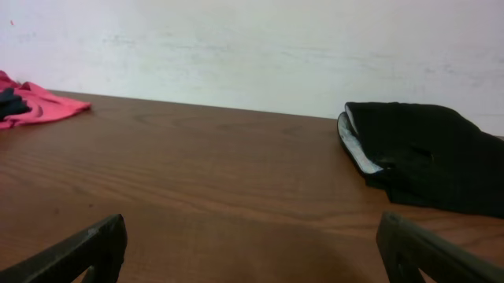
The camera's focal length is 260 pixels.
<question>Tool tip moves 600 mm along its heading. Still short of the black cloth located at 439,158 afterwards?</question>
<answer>No</answer>
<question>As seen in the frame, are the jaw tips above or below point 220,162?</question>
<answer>Below</answer>
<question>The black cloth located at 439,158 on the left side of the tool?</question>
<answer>No</answer>
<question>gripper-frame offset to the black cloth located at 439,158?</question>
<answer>Right 299 mm; down 121 mm; forward 283 mm</answer>
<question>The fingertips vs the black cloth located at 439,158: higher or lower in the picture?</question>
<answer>Lower</answer>
